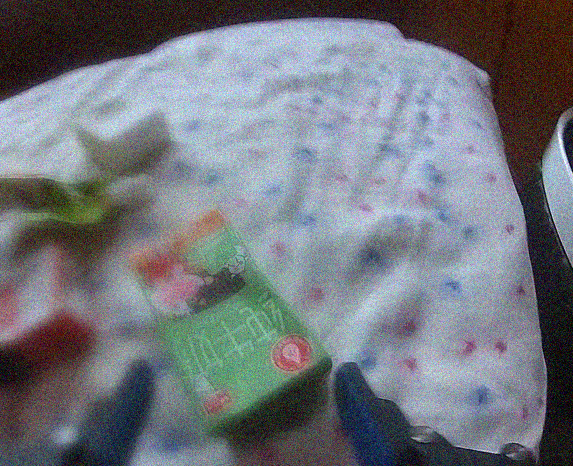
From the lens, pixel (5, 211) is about 7.3 inches away.
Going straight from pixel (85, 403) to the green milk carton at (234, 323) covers 3.6 inches.
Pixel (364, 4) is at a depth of 44.7 inches.
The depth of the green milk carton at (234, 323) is 4.4 inches.
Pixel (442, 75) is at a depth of 9.8 inches.
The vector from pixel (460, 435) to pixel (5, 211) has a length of 11.5 inches.
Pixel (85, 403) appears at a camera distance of 5.1 inches.
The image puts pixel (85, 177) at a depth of 9.2 inches.
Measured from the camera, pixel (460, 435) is 4.1 inches away.
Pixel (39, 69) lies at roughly 46.0 inches from the camera.
